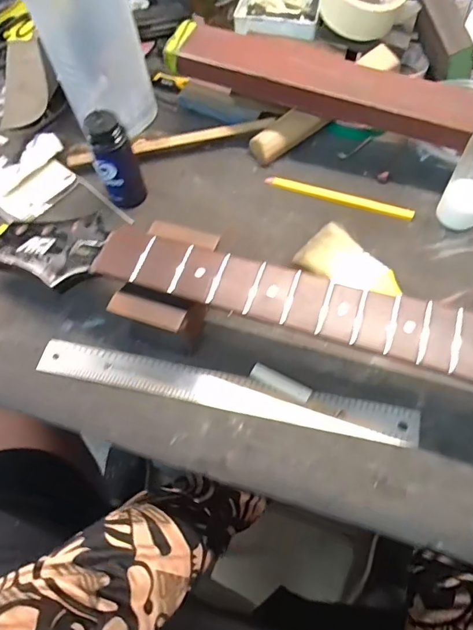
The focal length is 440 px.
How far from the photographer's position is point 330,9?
0.501 meters

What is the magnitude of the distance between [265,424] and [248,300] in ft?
0.343

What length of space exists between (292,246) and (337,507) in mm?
238

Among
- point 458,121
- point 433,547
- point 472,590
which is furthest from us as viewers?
point 458,121

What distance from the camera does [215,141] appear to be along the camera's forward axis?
0.505 meters

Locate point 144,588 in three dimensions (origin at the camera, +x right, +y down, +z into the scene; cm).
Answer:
(-7.2, 21.5, 34.9)

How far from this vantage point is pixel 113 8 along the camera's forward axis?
434 mm

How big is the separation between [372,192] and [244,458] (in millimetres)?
299

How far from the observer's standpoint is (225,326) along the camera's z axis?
1.323 feet

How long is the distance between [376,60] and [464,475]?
425mm

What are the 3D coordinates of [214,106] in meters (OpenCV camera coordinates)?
(-0.026, -0.246, 0.523)

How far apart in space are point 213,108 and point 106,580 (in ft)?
1.597

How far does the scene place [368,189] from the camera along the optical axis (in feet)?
1.533

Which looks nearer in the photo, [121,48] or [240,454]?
[240,454]

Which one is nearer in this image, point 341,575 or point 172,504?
point 172,504

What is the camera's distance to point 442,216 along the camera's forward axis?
17.16 inches

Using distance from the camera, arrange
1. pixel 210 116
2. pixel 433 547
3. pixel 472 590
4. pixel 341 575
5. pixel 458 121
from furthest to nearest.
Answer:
1. pixel 341 575
2. pixel 210 116
3. pixel 458 121
4. pixel 472 590
5. pixel 433 547

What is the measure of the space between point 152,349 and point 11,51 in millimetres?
470

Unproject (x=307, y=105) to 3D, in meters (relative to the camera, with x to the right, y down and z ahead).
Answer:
(0.071, -0.210, 0.445)

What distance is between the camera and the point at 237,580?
2.959ft

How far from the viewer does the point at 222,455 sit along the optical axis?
35.4cm

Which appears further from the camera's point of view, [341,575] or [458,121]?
[341,575]

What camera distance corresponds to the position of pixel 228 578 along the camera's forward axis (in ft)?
2.945
